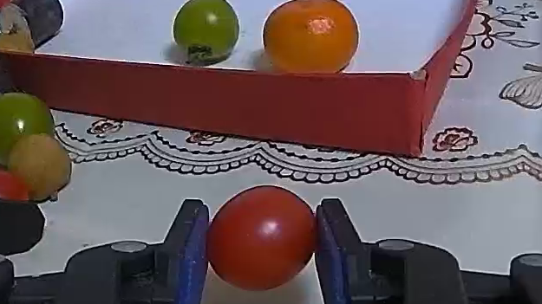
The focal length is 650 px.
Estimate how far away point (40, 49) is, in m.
0.400
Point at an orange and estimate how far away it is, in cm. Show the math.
Location: (310, 35)
Edges: (262, 35), (359, 35)
Size in pixels = 359 - 262 = 97 px
Physical size ≈ 4.6 cm
Distance from the camera = focal length · physical size / size in pixels = 650 · 4.6 / 97 = 30.8 cm
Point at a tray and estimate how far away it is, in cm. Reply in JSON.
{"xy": [234, 104], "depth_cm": 26.4}
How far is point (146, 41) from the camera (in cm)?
38.4
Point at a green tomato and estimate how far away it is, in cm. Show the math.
Location: (205, 26)
Edges: (175, 45), (236, 15)
Size in pixels = √((236 - 175)² + (45 - 15)²) = 68 px
Physical size ≈ 3.5 cm
Distance from the camera = focal length · physical size / size in pixels = 650 · 3.5 / 68 = 33.5 cm
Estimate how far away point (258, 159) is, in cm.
25.8
